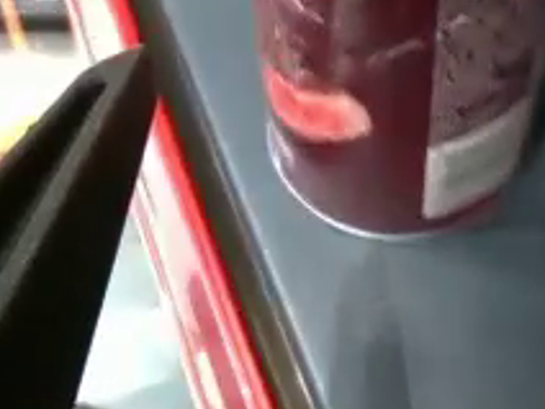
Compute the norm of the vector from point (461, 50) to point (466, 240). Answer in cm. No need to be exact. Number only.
8
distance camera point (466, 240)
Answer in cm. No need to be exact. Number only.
21
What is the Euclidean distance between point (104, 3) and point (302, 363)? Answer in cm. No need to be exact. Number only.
13
